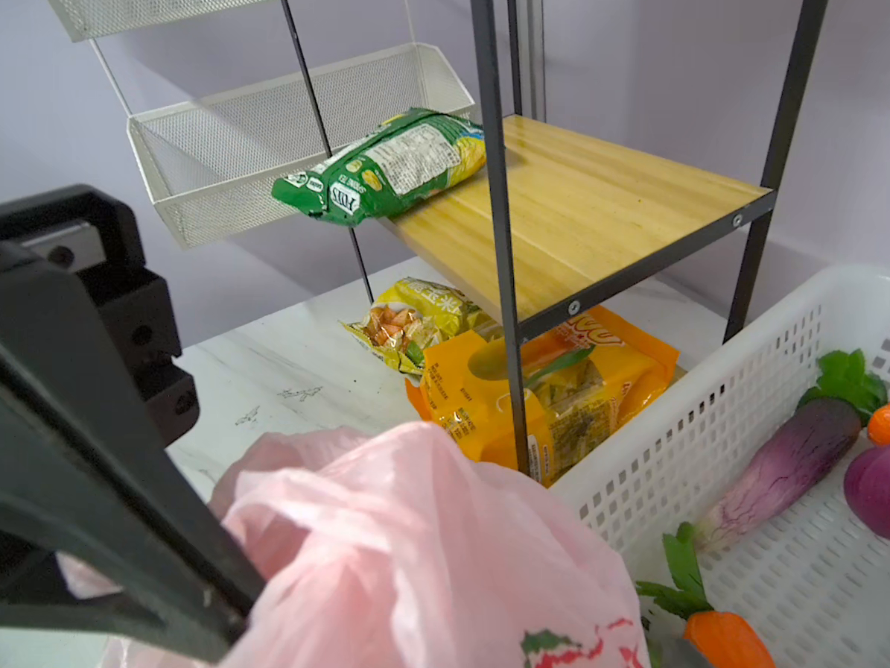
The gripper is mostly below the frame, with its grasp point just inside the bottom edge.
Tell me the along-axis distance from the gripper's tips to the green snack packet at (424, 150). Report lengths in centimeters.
34.6 centimeters
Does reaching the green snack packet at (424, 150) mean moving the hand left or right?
left
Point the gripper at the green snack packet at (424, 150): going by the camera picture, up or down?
up
